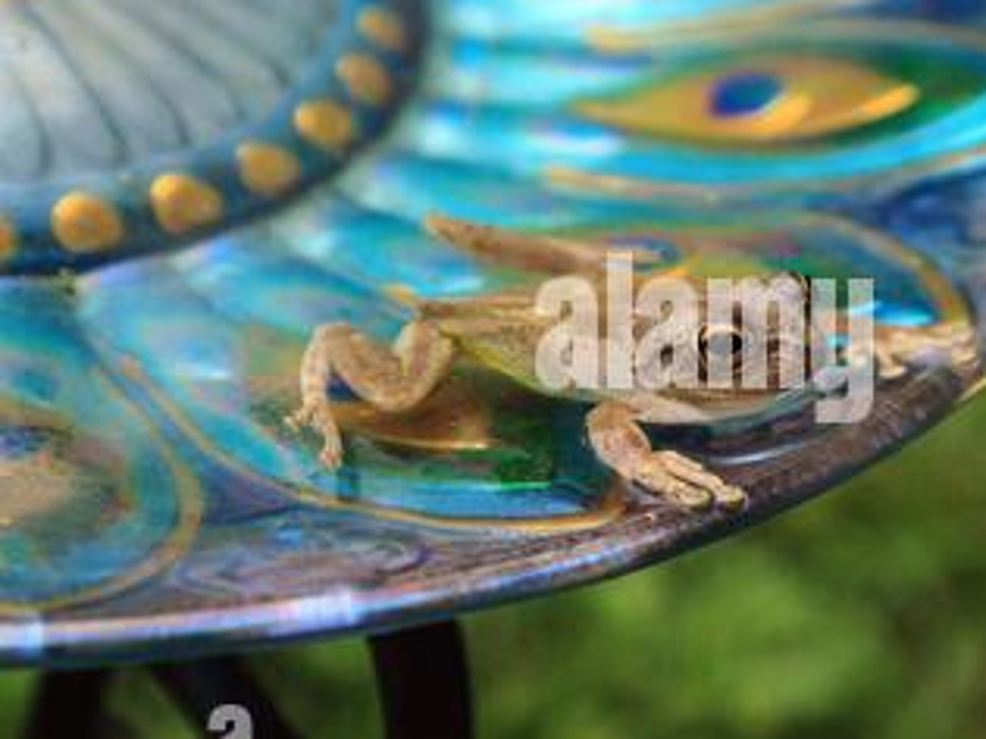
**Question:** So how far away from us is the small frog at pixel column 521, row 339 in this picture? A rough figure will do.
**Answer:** 398 mm.

